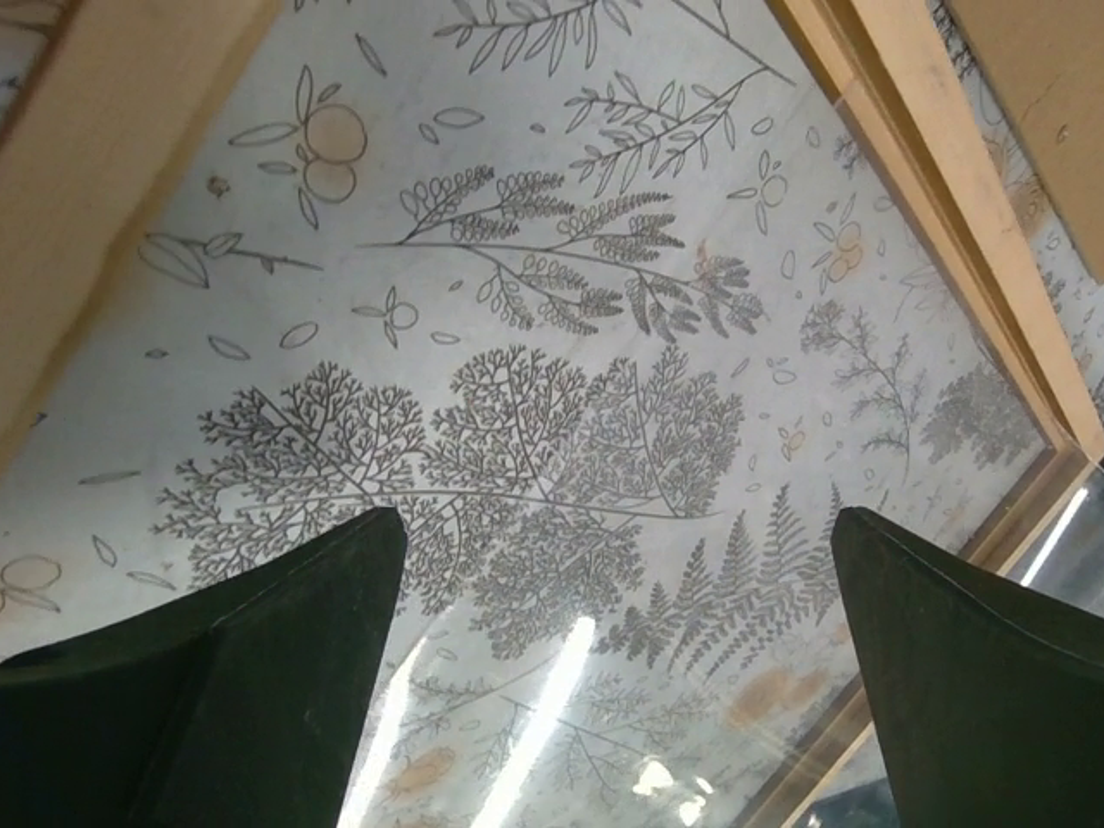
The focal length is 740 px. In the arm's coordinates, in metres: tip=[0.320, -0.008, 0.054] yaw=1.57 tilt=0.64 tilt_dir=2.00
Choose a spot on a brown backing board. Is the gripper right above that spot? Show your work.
Brown backing board: at (88, 154)
Where the gripper would land: (523, 412)
Offset right in the image ≈ -0.065 m
Offset up in the image ≈ 0.071 m
Image right, in the arm's axes = (cos(yaw), sin(yaw)) = (cos(1.57), sin(1.57)) = (0.001, 1.000)
Image up, in the arm's axes = (-sin(yaw), cos(yaw)) = (-1.000, 0.001)
Move = offset right · image right + offset up · image up = -0.065 · (0.001, 1.000) + 0.071 · (-1.000, 0.001) = (-0.071, -0.065) m
New position = tip + move = (0.320, -0.008) + (-0.071, -0.065) = (0.249, -0.073) m
Distance to move = √((-0.071)² + (-0.065)²) = 0.096 m
Lined up (within 0.02 m)? 0.096 ≥ 0.02, so no
